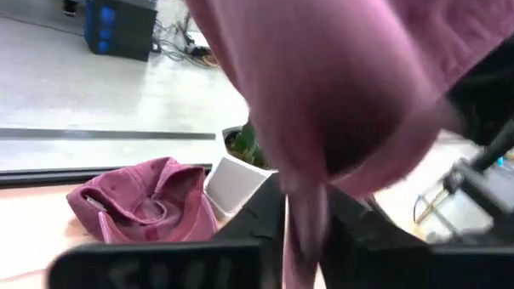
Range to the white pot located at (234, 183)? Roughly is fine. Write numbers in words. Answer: forty-five centimetres
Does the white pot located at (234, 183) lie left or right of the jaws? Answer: left
